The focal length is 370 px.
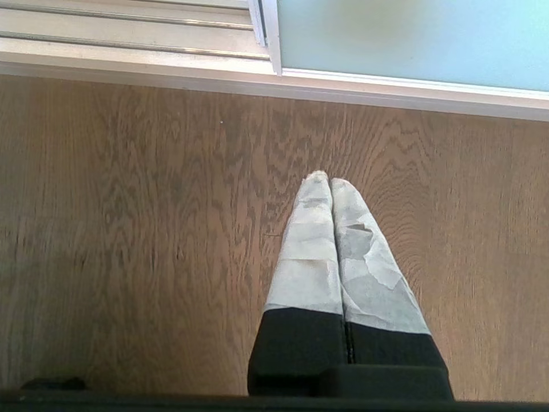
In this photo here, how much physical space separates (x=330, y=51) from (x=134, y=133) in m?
0.327

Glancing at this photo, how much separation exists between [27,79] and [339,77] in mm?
482

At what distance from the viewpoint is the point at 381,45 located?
41.6 centimetres

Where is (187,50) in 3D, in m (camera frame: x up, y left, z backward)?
(0.214, 0.119, -0.516)

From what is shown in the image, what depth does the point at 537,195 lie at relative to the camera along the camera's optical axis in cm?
56.3

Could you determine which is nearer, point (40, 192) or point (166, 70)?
point (166, 70)

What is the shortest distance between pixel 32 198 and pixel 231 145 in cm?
31.9

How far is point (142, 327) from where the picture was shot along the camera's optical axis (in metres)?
0.577

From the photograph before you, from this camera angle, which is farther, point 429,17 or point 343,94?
point 343,94

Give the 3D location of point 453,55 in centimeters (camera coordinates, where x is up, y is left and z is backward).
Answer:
(17.6, -21.0, -42.0)

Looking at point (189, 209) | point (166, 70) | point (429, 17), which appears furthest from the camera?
point (189, 209)

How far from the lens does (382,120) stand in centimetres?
57.0

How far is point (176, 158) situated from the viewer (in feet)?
1.907

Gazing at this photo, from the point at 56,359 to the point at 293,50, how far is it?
0.572 m

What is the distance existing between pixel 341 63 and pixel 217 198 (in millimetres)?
268

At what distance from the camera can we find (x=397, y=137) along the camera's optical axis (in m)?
0.569

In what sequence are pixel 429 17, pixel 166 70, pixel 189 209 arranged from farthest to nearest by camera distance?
pixel 189 209 → pixel 166 70 → pixel 429 17

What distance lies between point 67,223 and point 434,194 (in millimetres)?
573

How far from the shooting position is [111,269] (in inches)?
22.87

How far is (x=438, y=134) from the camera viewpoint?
56.7 cm

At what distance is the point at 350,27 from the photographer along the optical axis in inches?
15.18

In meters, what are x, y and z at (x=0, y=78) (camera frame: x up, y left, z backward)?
(0.198, 0.425, -0.591)
